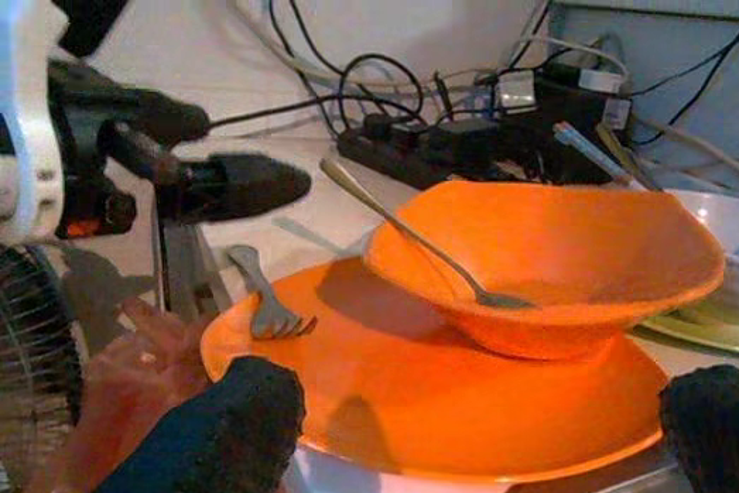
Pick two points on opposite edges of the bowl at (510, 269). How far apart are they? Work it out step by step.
Actual size ≈ 16.4 cm
Opposite edges: (364, 260), (718, 283)
Size in the image = √((718 - 364)² + (283 - 260)²) = 355 px
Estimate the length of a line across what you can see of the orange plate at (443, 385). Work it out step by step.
Actual size ≈ 20.8 cm
Opposite edges: (216, 320), (648, 444)
Size in the image = √((648 - 216)² + (444 - 320)²) = 449 px
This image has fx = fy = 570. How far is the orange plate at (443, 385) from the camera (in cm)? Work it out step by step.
Distance from the camera = focal length × actual size / size in the image = 570 × 20.8 / 449 = 26.4 cm
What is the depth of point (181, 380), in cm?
39.0
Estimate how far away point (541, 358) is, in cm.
29.3
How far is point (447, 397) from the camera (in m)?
0.27
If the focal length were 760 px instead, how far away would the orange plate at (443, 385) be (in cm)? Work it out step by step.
Distance from the camera = focal length × actual size / size in the image = 760 × 20.8 / 449 = 35.2 cm
